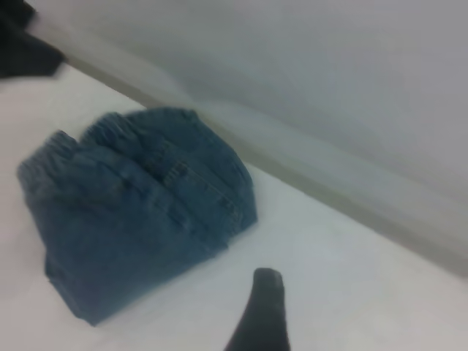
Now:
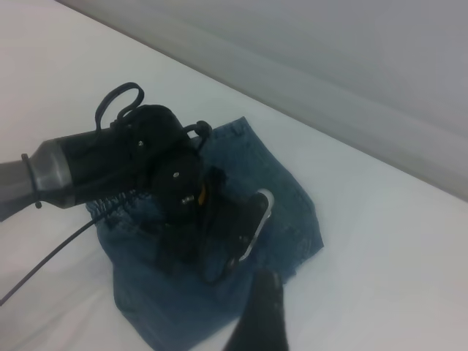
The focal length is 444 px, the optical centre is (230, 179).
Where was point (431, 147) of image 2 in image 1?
[435, 214]
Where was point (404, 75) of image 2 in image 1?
[398, 138]
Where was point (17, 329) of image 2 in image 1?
out of view
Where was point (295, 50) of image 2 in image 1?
[276, 105]
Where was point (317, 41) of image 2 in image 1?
[299, 97]
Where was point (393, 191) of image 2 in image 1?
[388, 268]
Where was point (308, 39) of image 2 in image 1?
[289, 95]
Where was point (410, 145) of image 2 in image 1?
[411, 210]
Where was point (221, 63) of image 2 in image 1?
[203, 112]
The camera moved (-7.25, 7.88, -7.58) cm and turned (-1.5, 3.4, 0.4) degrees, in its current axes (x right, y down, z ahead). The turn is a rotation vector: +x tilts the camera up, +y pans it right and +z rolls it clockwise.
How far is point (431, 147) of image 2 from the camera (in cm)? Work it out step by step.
In image 1: (435, 214)
Lens distortion: small
With the camera's turn undone = (435, 214) rotated by (1.5, -3.4, -0.4) degrees = (404, 200)
Disparity in y = 200 - 147 = 53 px
Pixels from centre = 200 - 179 = 21 px
Depth = (focal length * move down - pixels from centre * move ahead) / disparity = (444 * 7.88 - 21 * (-7.58)) / 53 = (3498.72 - (-159.18)) / 53 = 3657.9 / 53 = 69.0 cm
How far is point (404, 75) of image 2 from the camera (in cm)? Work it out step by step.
In image 1: (398, 138)
Lens distortion: small
With the camera's turn undone = (398, 138) rotated by (1.5, -3.4, -0.4) degrees = (369, 126)
Disparity in y = 126 - 75 = 51 px
Pixels from centre = 126 - 179 = -53 px
Depth = (focal length * move down - pixels from centre * move ahead) / disparity = (444 * 7.88 - (-53) * (-7.58)) / 51 = (3498.72 - 401.74) / 51 = 3096.98 / 51 = 60.7 cm
